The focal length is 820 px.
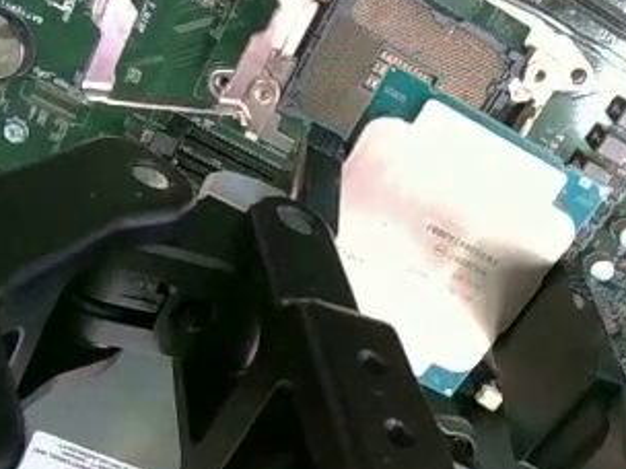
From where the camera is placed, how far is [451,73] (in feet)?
0.824

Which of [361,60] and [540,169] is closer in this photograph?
[540,169]

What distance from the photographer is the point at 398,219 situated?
0.501 ft

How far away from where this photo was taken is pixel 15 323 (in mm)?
87

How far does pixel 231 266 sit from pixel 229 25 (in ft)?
0.514

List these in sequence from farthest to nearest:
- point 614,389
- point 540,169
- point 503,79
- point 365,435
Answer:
point 503,79
point 540,169
point 614,389
point 365,435

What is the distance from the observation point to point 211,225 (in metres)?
0.117

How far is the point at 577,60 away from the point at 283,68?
8.9cm

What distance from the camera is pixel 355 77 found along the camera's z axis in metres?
0.254

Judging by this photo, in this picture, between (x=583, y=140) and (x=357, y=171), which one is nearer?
(x=357, y=171)

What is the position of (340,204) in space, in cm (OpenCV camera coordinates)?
(0.5, -0.5, 15.3)

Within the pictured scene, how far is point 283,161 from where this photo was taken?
0.879 feet

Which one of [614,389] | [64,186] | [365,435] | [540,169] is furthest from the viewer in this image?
[540,169]

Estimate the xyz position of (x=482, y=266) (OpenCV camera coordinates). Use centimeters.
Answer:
(3.2, 0.6, 15.4)

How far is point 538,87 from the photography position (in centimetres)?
24.9

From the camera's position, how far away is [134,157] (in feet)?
0.378

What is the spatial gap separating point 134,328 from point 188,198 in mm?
19

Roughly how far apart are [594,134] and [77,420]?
6.91 inches

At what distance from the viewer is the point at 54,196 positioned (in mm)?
100

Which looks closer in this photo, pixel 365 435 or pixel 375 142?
pixel 365 435

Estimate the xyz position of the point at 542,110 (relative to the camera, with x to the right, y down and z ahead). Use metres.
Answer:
(0.072, -0.039, 0.255)

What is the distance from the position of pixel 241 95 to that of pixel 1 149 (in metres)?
0.085

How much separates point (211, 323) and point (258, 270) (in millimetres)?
13
